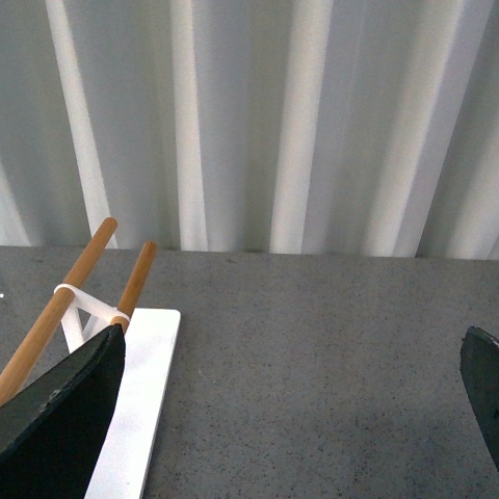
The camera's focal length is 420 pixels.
**Question:** displacement to the white board at [121, 470], fingertip origin, gripper axes
(Unit: metres) Tell me briefly.
**Answer:** Roughly 0.117 m left, 0.257 m down and 0.130 m forward.

